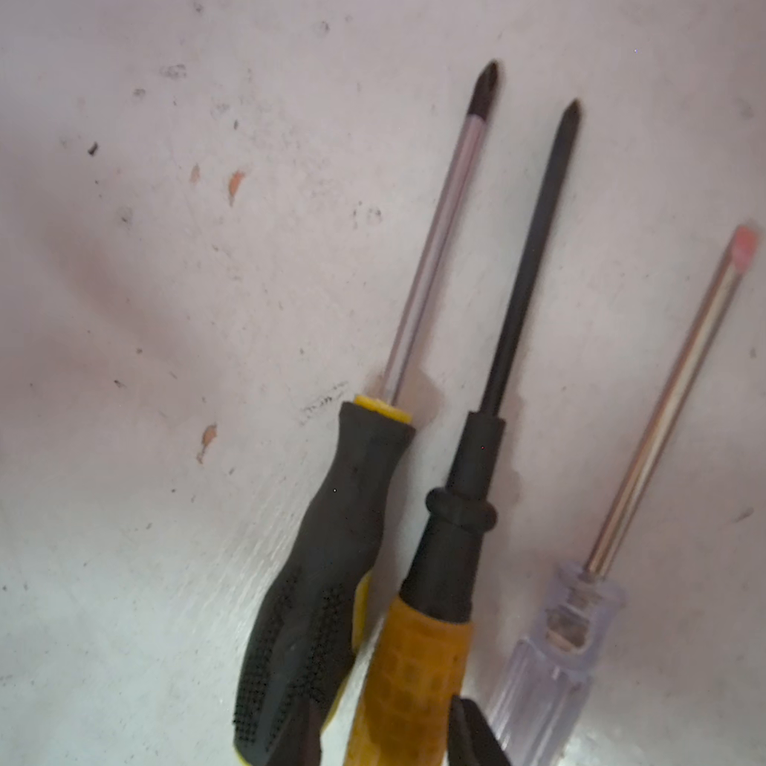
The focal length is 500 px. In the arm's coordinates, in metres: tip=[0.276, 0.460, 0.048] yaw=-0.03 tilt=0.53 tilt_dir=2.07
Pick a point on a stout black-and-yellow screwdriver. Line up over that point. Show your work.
Stout black-and-yellow screwdriver: at (307, 633)
Where the gripper would land: (386, 696)
Error right in the picture ≈ -0.016 m
Error up in the picture ≈ 0.013 m
Picture right, in the arm's axes = (cos(yaw), sin(yaw)) = (cos(-0.03), sin(-0.03)) = (1.000, -0.030)
Picture up, in the arm's axes = (-sin(yaw), cos(yaw)) = (0.030, 1.000)
Move = error right × picture right + error up × picture up = -0.016 × (1.000, -0.030) + 0.013 × (0.030, 1.000) = (-0.016, 0.013) m
Target = tip + move = (0.276, 0.460) + (-0.016, 0.013) = (0.260, 0.473) m
Distance to move = √((-0.016)² + 0.013²) = 0.021 m
Lined up before moving (within 0.02 m)? 0.021 ≥ 0.02, so no
